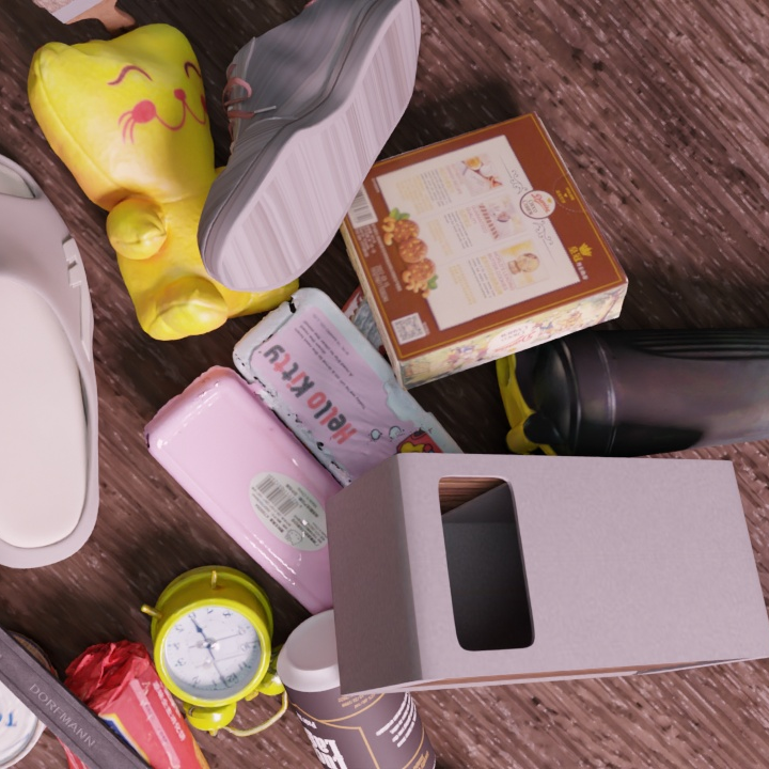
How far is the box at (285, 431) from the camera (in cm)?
63.7
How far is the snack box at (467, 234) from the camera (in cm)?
61.5
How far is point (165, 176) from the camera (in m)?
0.57
